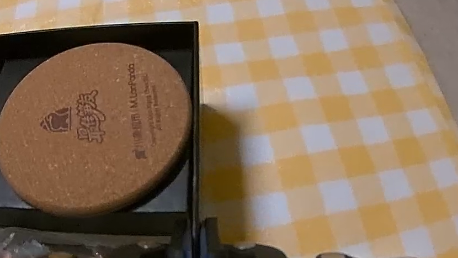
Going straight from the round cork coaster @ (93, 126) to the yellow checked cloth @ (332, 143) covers 14.1 centimeters.
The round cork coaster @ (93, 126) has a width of 9.5 centimeters.
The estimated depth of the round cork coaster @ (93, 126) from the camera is 18.3 centimeters.
